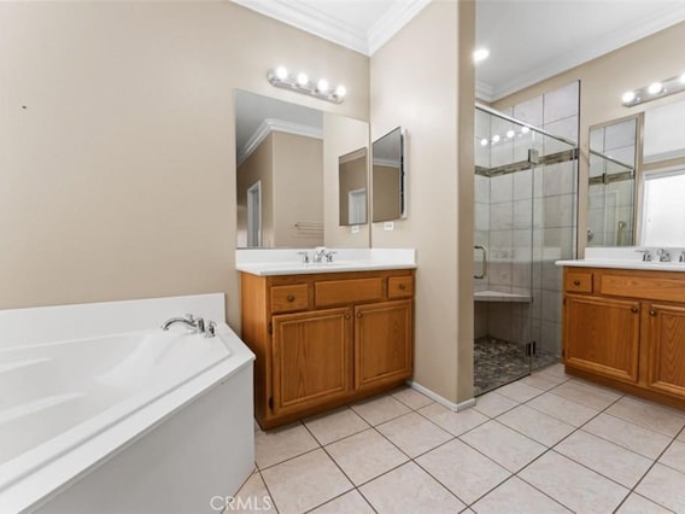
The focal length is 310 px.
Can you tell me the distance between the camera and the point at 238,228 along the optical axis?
80.2 inches

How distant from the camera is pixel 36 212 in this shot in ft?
5.09

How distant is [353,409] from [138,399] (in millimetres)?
1273

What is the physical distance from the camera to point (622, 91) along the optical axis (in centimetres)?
228

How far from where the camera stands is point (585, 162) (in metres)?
2.50

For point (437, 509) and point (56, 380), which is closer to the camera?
point (437, 509)

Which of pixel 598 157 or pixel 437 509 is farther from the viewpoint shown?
pixel 598 157

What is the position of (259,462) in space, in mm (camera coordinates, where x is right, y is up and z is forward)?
(-381, -959, 1460)

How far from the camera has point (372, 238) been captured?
8.25 feet

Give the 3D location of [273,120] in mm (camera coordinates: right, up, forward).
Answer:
(-475, 954, 2168)

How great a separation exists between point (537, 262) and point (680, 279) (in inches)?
41.0

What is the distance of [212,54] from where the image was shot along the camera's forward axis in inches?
76.4

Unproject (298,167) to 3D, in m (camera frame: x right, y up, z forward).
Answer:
(-0.31, 0.66, 2.27)

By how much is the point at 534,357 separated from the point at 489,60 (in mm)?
2664

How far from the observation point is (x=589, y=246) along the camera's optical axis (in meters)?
2.46

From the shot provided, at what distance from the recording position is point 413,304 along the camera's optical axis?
2.13 m

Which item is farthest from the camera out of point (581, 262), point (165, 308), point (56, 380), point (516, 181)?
point (516, 181)

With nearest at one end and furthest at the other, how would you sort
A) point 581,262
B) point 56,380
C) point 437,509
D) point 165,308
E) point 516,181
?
1. point 437,509
2. point 56,380
3. point 165,308
4. point 581,262
5. point 516,181

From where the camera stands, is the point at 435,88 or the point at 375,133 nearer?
the point at 435,88

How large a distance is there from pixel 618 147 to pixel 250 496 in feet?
10.8

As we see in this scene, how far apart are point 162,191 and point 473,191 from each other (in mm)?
1826

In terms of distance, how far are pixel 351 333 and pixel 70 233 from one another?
5.13ft

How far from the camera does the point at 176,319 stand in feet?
5.34
